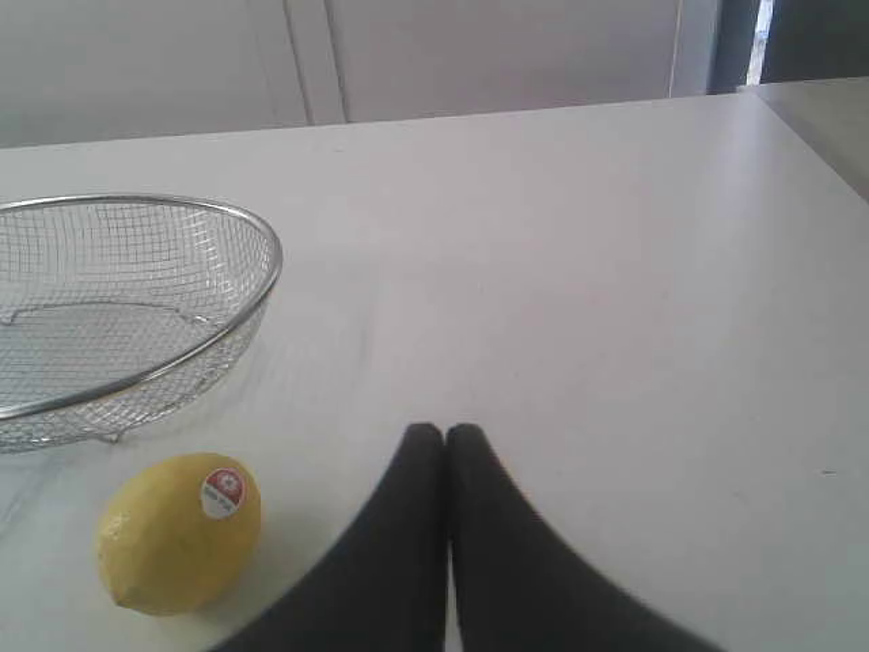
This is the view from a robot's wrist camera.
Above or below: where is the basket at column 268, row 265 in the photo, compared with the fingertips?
above
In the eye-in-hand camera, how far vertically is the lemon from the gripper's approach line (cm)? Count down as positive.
9.3
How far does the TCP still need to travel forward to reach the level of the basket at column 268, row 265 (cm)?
25.3
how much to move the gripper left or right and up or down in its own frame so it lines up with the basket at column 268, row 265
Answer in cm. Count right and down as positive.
-9.0, 3.9
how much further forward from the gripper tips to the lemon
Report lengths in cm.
10.2
